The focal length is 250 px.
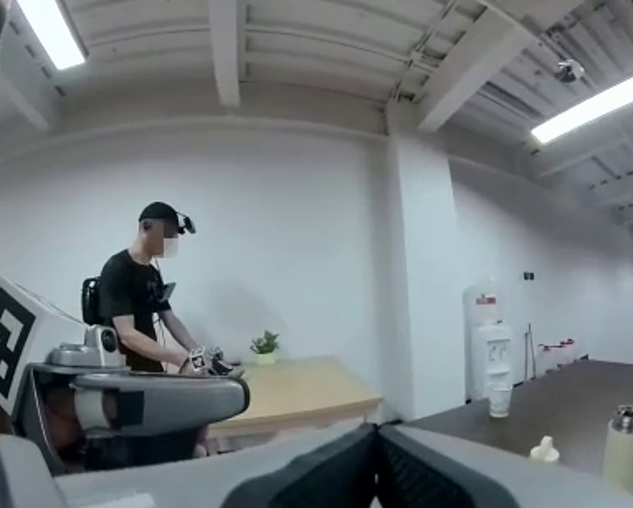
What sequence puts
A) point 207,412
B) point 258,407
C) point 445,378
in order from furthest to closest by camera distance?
1. point 445,378
2. point 258,407
3. point 207,412

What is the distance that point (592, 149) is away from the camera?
5.134 ft

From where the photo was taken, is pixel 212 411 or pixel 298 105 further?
pixel 298 105

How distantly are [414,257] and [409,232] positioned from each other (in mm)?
184

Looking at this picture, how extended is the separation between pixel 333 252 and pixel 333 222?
8.88 inches

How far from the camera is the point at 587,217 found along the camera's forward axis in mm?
2497

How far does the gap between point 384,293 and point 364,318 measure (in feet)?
0.82

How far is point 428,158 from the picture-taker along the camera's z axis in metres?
1.90

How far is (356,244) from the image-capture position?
188.3 cm

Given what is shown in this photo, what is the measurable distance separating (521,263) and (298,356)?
2447mm

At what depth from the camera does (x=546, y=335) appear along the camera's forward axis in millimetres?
1976

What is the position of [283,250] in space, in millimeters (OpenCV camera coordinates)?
(-230, -25, 1797)

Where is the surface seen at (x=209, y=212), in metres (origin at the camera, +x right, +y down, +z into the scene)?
(-0.747, -0.297, 1.785)

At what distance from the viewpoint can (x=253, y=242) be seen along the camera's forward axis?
5.849ft

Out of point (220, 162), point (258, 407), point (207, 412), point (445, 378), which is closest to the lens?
point (207, 412)

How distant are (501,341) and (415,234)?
114.5 centimetres

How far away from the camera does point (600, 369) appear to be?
54.5 centimetres

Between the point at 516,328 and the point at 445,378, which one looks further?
the point at 516,328

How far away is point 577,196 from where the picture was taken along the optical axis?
2.54 m

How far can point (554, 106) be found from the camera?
1.59 m

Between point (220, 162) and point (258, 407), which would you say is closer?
point (258, 407)

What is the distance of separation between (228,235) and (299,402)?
1279mm

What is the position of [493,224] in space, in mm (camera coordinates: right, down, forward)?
(1751, -378, 2162)
